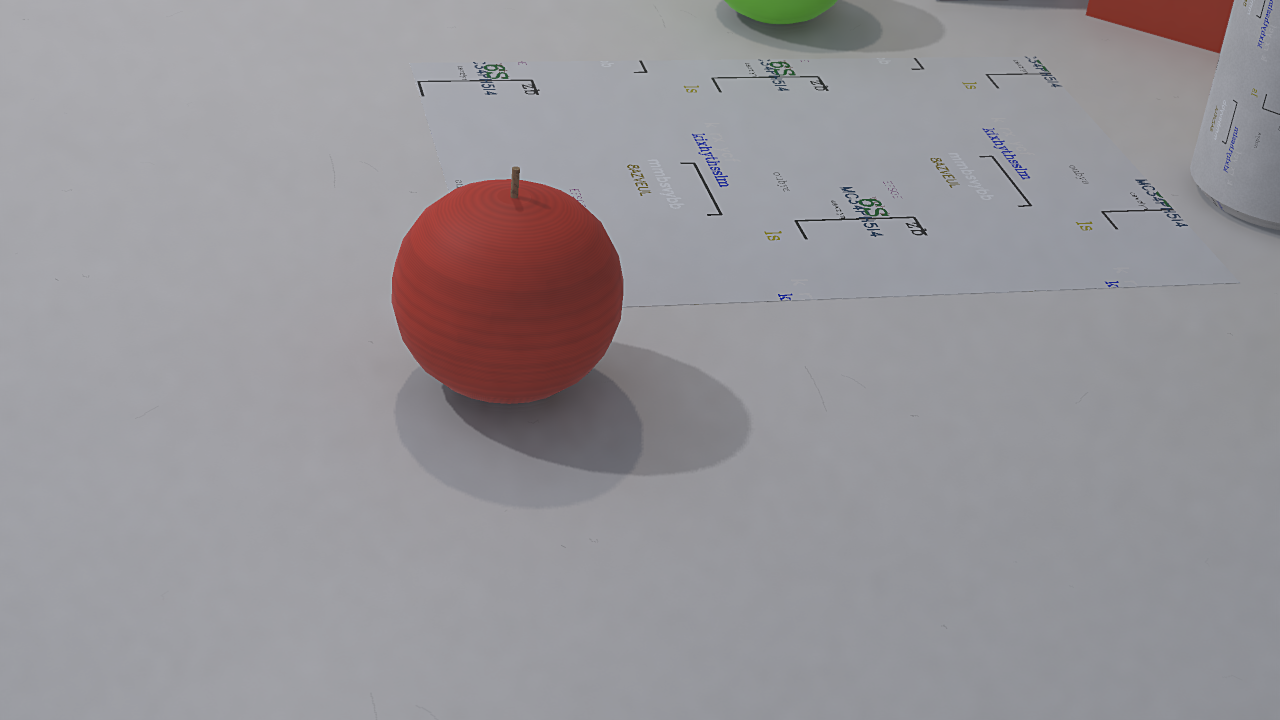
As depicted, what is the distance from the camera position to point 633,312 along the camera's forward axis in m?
0.731

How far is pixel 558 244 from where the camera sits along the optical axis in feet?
2.092

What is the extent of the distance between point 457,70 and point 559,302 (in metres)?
0.283

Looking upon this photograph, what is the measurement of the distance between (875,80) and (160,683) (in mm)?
492

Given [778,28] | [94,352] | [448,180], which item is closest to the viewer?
[94,352]

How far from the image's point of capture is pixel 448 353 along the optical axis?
0.641m

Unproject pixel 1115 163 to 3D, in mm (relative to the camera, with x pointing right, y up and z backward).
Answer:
(204, 84, -871)

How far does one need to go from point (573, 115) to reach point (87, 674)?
387 millimetres

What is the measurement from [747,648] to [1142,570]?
13.5 centimetres

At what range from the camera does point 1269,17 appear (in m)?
0.793

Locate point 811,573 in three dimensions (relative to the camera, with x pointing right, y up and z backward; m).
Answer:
(0.052, -0.064, -0.612)

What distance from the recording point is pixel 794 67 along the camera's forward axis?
92.5 centimetres

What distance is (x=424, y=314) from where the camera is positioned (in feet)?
2.099

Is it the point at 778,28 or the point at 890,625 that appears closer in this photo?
the point at 890,625

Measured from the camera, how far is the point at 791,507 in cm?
64.0

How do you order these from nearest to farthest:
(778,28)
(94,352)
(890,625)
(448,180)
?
1. (890,625)
2. (94,352)
3. (448,180)
4. (778,28)

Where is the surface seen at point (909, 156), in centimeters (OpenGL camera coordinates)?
(11.4, 8.6, -85.8)

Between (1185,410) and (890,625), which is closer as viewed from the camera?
(890,625)

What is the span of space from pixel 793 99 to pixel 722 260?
15.4 centimetres

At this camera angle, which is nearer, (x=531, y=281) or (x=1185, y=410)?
(x=531, y=281)

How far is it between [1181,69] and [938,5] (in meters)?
0.123

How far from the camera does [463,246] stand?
0.634 metres

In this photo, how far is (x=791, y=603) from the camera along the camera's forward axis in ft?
1.966
